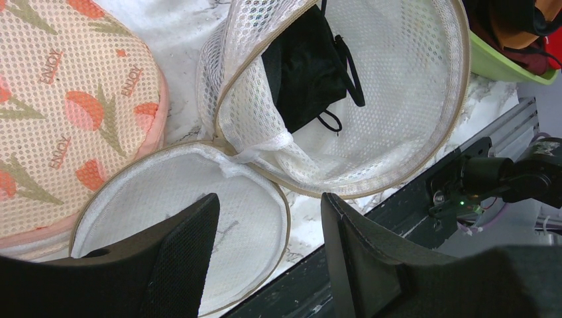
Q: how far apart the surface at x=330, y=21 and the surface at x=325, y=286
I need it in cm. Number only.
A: 28.5
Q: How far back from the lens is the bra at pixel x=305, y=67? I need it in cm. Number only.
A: 27.4
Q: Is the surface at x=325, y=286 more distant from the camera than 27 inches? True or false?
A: false
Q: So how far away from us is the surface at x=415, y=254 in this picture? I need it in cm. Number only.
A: 6.8
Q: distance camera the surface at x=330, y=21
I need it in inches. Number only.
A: 10.1
